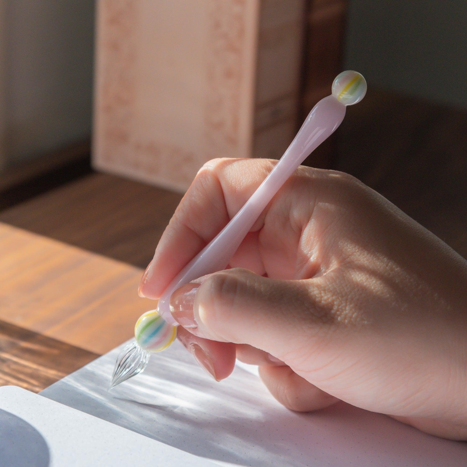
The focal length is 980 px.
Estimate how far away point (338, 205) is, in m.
0.309
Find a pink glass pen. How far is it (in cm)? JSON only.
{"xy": [239, 224], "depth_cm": 31.7}
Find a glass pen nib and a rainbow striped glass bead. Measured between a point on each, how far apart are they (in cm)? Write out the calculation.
Glass pen nib: pixel (129, 363), depth: about 33.8 cm
Rainbow striped glass bead: pixel (153, 332), depth: about 32.5 cm
Offset in the image plane: about 1.5 cm
Depth offset = 33.8 - 32.5 = 1.3 cm
Straight-line distance = sqrt(offset in the image plane^2 + depth offset^2) = sqrt(1.5^2 + 1.3^2) = 2.0 cm
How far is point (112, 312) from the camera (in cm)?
43.8
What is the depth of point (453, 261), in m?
0.302
